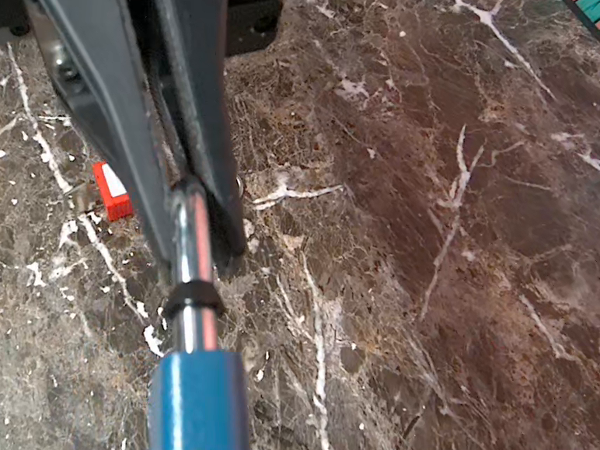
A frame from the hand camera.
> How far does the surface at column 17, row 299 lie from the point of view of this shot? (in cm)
Somewhere near 32.8cm.
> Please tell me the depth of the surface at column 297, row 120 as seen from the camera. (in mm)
I'd say 439mm.
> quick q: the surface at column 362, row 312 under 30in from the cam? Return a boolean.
true
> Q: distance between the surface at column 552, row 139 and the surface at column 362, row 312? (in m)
Around 0.226m.
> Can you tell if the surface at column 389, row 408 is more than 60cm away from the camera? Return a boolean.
false
